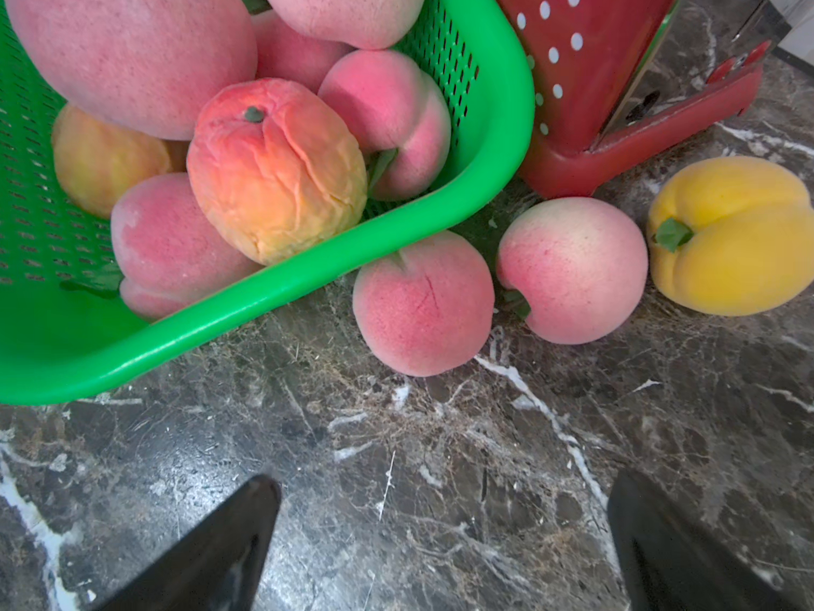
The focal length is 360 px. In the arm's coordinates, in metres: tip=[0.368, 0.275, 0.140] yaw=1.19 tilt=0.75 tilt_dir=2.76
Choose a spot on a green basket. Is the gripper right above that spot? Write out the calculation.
Green basket: at (29, 342)
Going straight down, the gripper lands at: (446, 440)
Offset right in the image ≈ -0.167 m
Offset up in the image ≈ 0.041 m
Image right, in the arm's axes = (cos(yaw), sin(yaw)) = (cos(1.19), sin(1.19)) = (0.372, 0.928)
Image up, in the arm's axes = (-sin(yaw), cos(yaw)) = (-0.928, 0.372)
Move = offset right × image right + offset up × image up = -0.167 × (0.372, 0.928) + 0.041 × (-0.928, 0.372) = (-0.100, -0.140) m
Goal = tip + move = (0.368, 0.275) + (-0.100, -0.140) = (0.268, 0.135) m
Distance to move = √((-0.100)² + (-0.140)²) = 0.172 m
Lined up (within 0.02 m)? 0.172 ≥ 0.02, so no
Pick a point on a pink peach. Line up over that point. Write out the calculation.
Pink peach: at (385, 97)
Going straight down, the gripper lands at: (446, 440)
Offset right in the image ≈ -0.032 m
Offset up in the image ≈ 0.154 m
Image right, in the arm's axes = (cos(yaw), sin(yaw)) = (cos(1.19), sin(1.19)) = (0.372, 0.928)
Image up, in the arm's axes = (-sin(yaw), cos(yaw)) = (-0.928, 0.372)
Move = offset right × image right + offset up × image up = -0.032 × (0.372, 0.928) + 0.154 × (-0.928, 0.372) = (-0.155, 0.028) m
Goal = tip + move = (0.368, 0.275) + (-0.155, 0.028) = (0.213, 0.303) m
Distance to move = √((-0.155)² + 0.028²) = 0.158 m
Lined up to begin with (within 0.02 m)? 0.158 ≥ 0.02, so no
